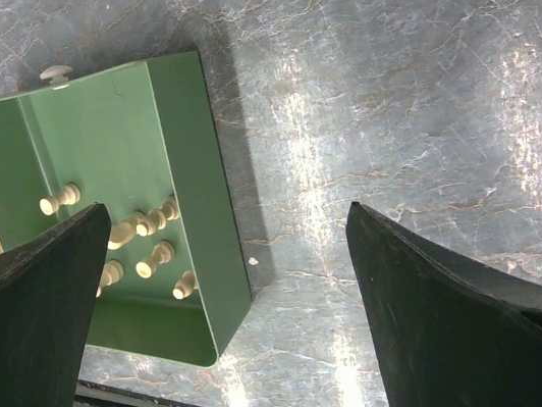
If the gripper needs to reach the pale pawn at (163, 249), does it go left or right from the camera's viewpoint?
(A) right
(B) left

B

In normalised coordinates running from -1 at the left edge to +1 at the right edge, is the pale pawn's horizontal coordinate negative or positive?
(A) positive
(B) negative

B

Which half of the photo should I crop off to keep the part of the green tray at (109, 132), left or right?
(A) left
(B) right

B

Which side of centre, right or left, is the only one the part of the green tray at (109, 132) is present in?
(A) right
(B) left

B

